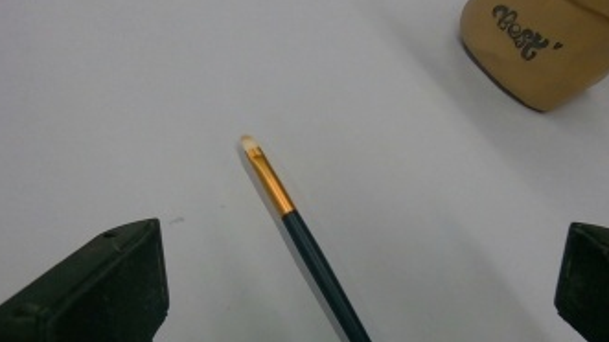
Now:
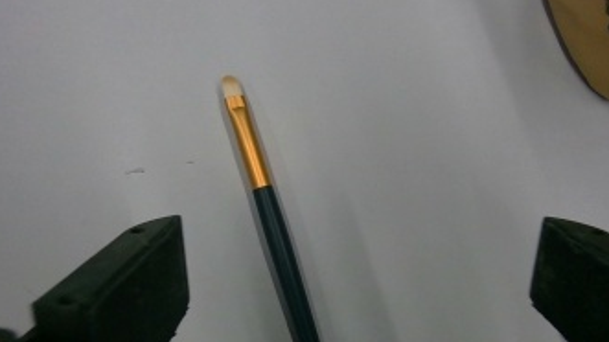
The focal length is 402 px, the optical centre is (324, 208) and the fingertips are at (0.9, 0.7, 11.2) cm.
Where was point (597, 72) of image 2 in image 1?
[526, 91]
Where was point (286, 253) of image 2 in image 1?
[323, 265]
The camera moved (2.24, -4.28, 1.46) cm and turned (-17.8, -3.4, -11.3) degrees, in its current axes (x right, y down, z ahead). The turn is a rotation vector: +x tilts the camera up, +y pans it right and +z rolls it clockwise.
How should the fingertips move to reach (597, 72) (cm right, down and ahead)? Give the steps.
In image 1: (526, 91)
Lens distortion: small
Corrected for the turn = (526, 91) rotated by (17.8, 3.4, 11.3) degrees = (625, -14)
Disparity in y = -14 - 72 = -86 px
Pixels from centre = -14 - 208 = -222 px
Depth = (focal length × move down - pixels from centre × move ahead) / disparity = (402 × (-4.28) - (-222) × 1.46) / (-86) = (-1720.56 - (-324.12)) / (-86) = -1396.44 / (-86) = 16.2 cm
Right of the camera ≈ 11.1 cm
Down from the camera ≈ -5.6 cm
From the fingertips = (right, down, depth) - fingertips = (11.1, -5.6, 16.2) - (0.9, 0.7, 11.2) = (10.2, -6.3, 5.0) cm
Between the fingers? no
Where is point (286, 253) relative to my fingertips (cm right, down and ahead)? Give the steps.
In image 1: (323, 265)
Lens distortion: small
Corrected for the turn = (323, 265) rotated by (17.8, 3.4, 11.3) degrees = (348, 141)
Disparity in y = 141 - 253 = -112 px
Pixels from centre = 141 - 208 = -67 px
Depth = (focal length × move down - pixels from centre × move ahead) / disparity = (402 × (-4.28) - (-67) × 1.46) / (-112) = (-1720.56 - (-97.82)) / (-112) = -1622.74 / (-112) = 14.5 cm
Right of the camera = (x - centre x) × depth / focal length = (286 - 324) × 14.5 / 402 = -1.4 cm
Down from the camera = (y - centre y) × depth / focal length = (253 - 208) × 14.5 / 402 = 1.6 cm
From the fingertips = (right, down, depth) - fingertips = (-1.4, 1.6, 14.5) - (0.9, 0.7, 11.2) = (-2.3, 0.9, 3.3) cm
Between the fingers? no
